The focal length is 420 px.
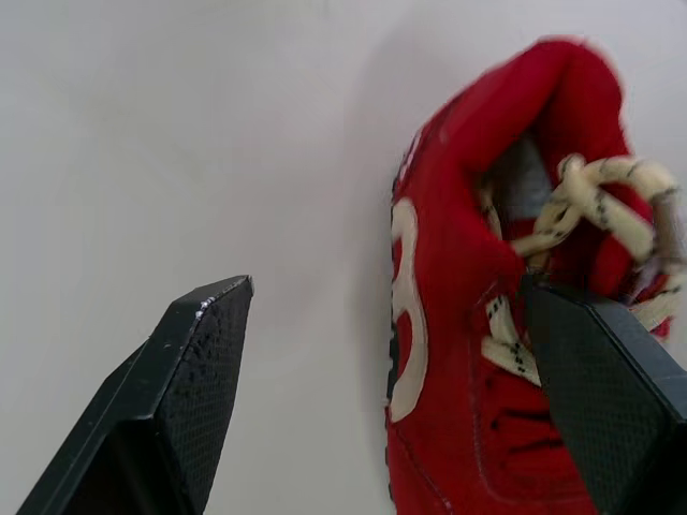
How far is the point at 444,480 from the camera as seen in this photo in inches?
4.27

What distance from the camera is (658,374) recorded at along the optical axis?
61 mm

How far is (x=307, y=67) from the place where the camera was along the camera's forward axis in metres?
0.137

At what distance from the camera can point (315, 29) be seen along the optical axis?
0.139m

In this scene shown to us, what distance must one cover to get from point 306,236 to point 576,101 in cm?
7.9

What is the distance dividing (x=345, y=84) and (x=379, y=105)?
1.3 centimetres

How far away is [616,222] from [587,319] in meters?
0.021

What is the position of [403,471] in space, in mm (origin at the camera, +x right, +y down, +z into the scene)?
(15, 60, 118)

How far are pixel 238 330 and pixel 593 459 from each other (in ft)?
0.232

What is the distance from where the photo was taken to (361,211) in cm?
13.4

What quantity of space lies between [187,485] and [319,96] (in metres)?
0.115

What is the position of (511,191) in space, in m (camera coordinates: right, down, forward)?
(0.043, -0.018, 0.113)

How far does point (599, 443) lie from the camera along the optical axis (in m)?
0.069

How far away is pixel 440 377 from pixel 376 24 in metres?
0.114

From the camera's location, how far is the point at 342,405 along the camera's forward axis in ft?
0.406

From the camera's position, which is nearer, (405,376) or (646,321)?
(646,321)

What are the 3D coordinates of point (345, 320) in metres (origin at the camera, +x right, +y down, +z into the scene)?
(-0.001, 0.019, 0.128)

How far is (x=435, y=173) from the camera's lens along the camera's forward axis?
0.338 feet

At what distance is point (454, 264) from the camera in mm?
99

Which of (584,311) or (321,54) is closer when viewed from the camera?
(584,311)

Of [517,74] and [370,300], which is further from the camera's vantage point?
[370,300]
